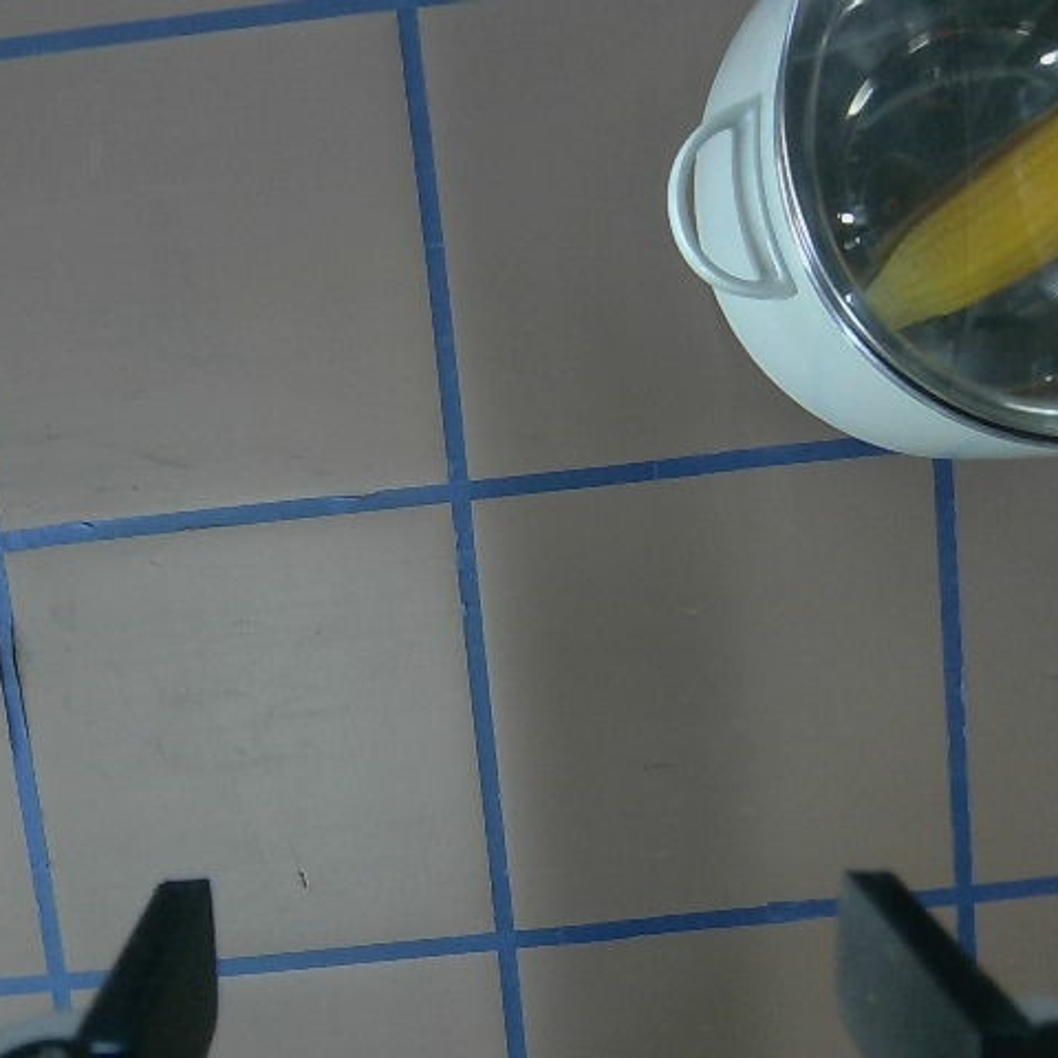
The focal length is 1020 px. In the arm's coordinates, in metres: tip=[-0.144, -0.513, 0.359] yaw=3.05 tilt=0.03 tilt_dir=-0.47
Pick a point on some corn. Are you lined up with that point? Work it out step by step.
Corn: pixel (1045, 192)
Spot straight below the gripper: (483, 579)
Gap right in the picture: about 0.223 m
Gap up in the picture: about 0.167 m
Picture right, in the arm's axes = (cos(yaw), sin(yaw)) = (cos(3.05), sin(3.05)) = (-0.996, 0.091)
Picture up, in the arm's axes = (-sin(yaw), cos(yaw)) = (-0.091, -0.996)
Move = gap right * picture right + gap up * picture up = 0.223 * (-0.996, 0.091) + 0.167 * (-0.091, -0.996) = (-0.237, -0.146) m
Target = tip + move = (-0.144, -0.513) + (-0.237, -0.146) = (-0.381, -0.659) m
Length of the move = sqrt((-0.237)^2 + (-0.146)^2) = 0.278 m
Lined up (within 0.02 m)? 0.278 >= 0.02, so no
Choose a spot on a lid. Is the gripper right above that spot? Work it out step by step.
Lid: pixel (964, 219)
Spot straight below the gripper: (483, 579)
Gap right in the picture: about 0.194 m
Gap up in the picture: about 0.158 m
Picture right, in the arm's axes = (cos(yaw), sin(yaw)) = (cos(3.05), sin(3.05)) = (-0.996, 0.091)
Picture up, in the arm's axes = (-sin(yaw), cos(yaw)) = (-0.091, -0.996)
Move = gap right * picture right + gap up * picture up = 0.194 * (-0.996, 0.091) + 0.158 * (-0.091, -0.996) = (-0.208, -0.140) m
Target = tip + move = (-0.144, -0.513) + (-0.208, -0.140) = (-0.352, -0.653) m
Length of the move = sqrt((-0.208)^2 + (-0.140)^2) = 0.251 m
Lined up (within 0.02 m)? 0.251 >= 0.02, so no
